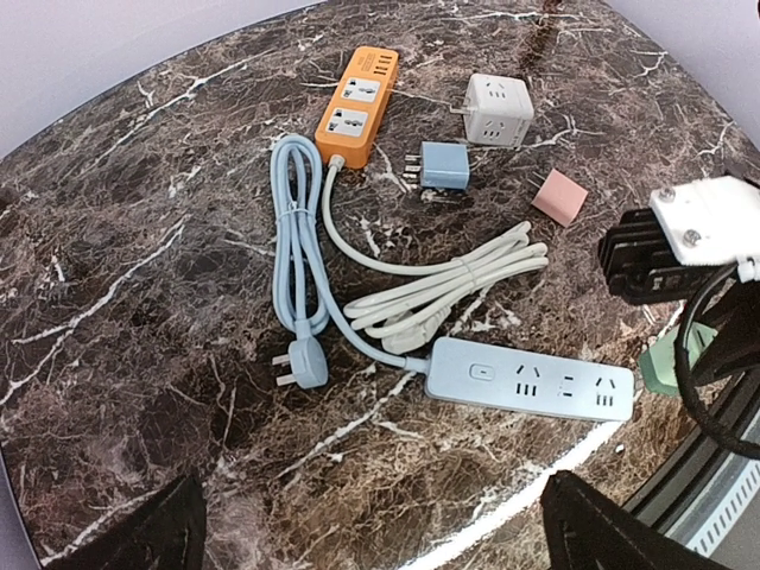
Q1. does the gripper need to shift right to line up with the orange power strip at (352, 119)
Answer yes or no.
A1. no

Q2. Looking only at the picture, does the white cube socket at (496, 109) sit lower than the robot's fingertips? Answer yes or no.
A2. no

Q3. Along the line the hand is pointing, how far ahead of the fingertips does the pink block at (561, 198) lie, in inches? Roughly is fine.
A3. 11

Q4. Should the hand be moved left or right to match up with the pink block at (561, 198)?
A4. right

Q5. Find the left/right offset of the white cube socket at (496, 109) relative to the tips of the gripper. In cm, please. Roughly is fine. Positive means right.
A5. +11

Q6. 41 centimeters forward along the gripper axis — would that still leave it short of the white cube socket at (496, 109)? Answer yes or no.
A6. no

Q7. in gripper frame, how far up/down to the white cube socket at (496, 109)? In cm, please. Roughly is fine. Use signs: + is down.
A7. -10

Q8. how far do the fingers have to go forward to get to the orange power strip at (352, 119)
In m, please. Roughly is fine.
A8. 0.33

